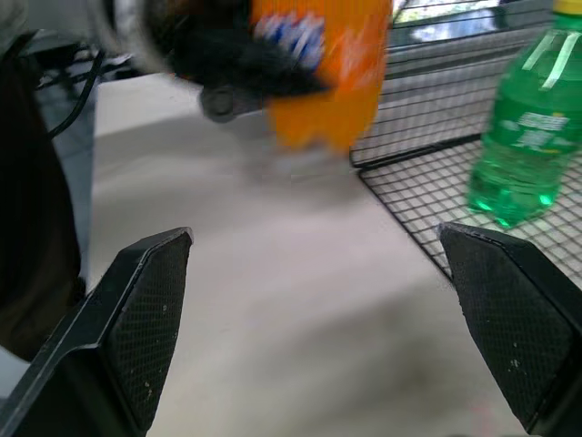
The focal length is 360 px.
* **the point at (371, 201) camera depth:** 299 mm
* **the point at (449, 141) depth (from camera):** 353 mm
* **which farther the point at (135, 400) or the point at (301, 340):** The point at (301, 340)
* **deeper object, the point at (351, 196) vs the point at (558, 130):** The point at (351, 196)
* **the point at (512, 379) distance from lens:** 71 mm
